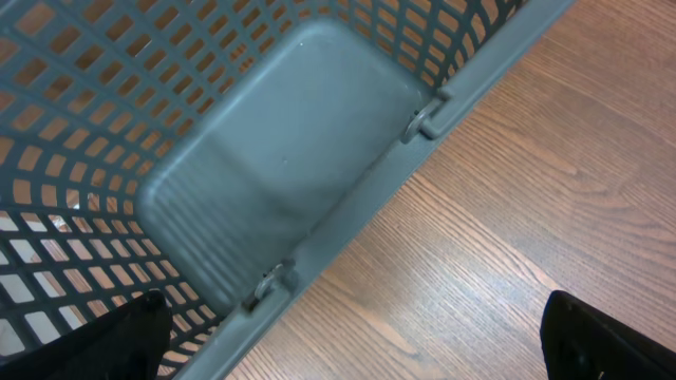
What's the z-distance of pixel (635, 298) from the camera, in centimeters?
36.9 centimeters
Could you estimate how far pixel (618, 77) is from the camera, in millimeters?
420 millimeters
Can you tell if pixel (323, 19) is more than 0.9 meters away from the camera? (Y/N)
N
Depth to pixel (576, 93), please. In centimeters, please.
42.2 centimeters
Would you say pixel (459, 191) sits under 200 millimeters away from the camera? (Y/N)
N
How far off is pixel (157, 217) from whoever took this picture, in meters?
0.437 meters
